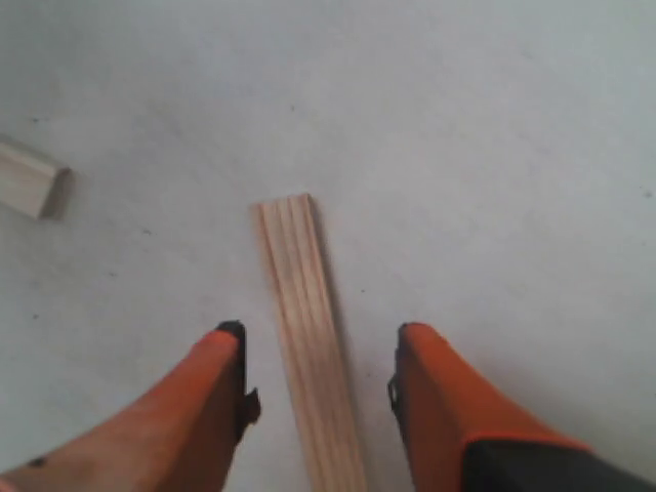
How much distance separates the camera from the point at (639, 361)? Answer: 15.4 centimeters.
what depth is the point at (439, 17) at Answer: 14.3 centimeters.
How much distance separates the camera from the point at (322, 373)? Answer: 15.9 centimeters.
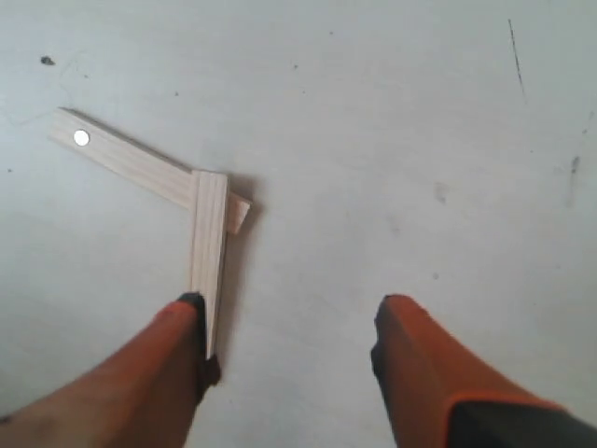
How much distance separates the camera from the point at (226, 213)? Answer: 22.5 centimeters.
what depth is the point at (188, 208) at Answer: 22.8 centimeters.
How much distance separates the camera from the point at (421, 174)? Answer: 21.5 centimeters.
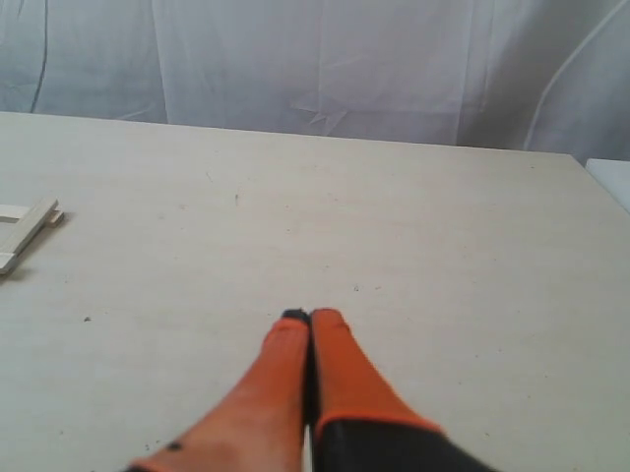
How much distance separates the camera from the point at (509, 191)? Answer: 56.5 centimeters.
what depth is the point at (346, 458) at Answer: 6.1 centimeters.
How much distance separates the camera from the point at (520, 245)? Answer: 47.3 centimeters.
